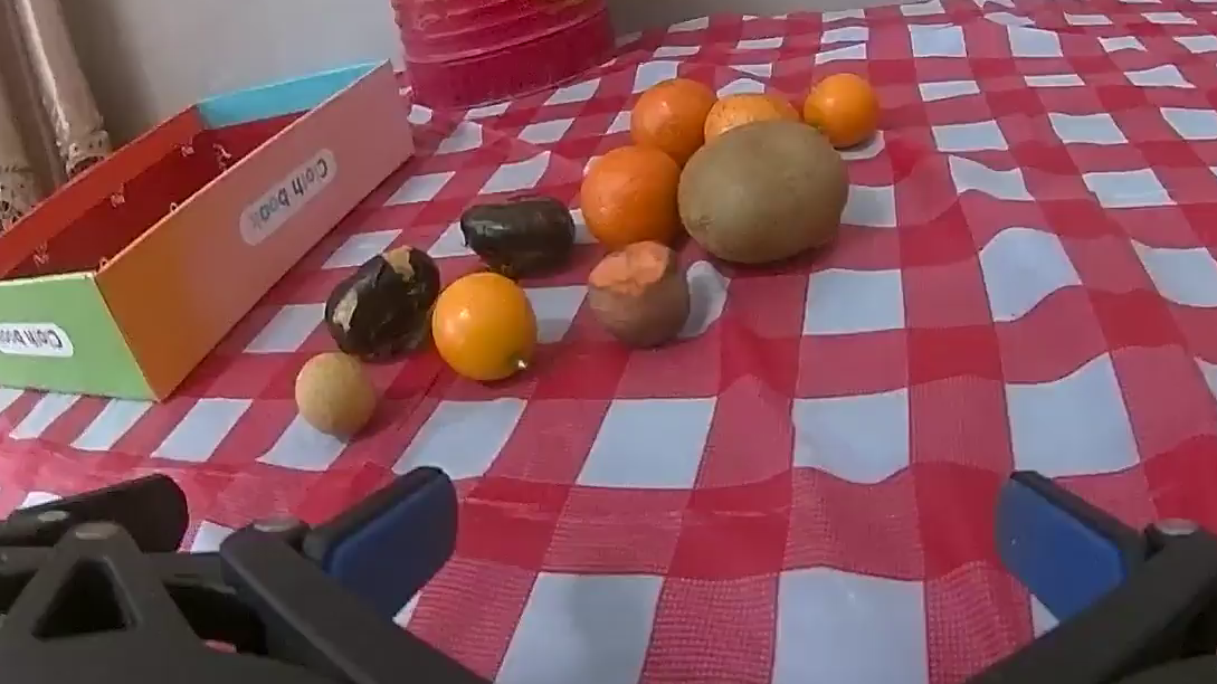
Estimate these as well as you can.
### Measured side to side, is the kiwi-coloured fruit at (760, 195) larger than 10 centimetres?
No.

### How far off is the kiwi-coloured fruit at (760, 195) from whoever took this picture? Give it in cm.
26.3 centimetres.

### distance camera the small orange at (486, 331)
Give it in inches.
9.2 inches.

